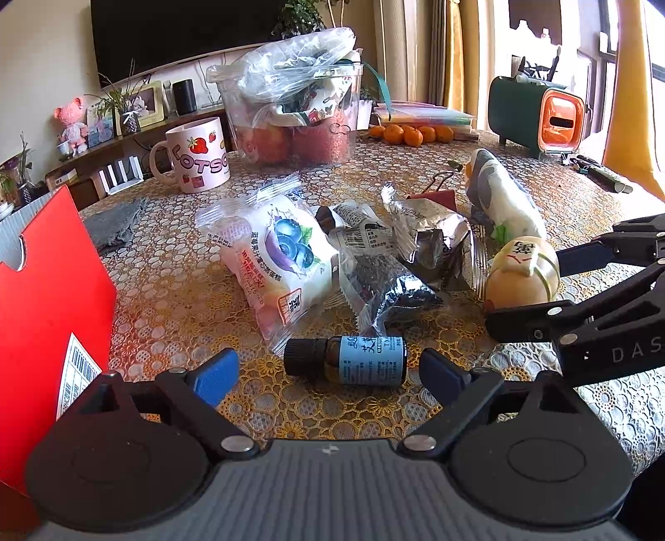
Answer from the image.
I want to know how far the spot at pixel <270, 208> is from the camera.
17.9 centimeters
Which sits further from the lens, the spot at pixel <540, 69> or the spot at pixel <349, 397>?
the spot at pixel <540, 69>
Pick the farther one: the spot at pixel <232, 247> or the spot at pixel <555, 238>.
the spot at pixel <555, 238>
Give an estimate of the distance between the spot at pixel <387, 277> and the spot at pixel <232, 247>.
9.1 centimeters
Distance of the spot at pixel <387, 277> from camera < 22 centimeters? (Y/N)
Y
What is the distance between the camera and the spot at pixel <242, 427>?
13.8 centimeters
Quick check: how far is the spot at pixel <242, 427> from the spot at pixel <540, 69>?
231.2 centimeters
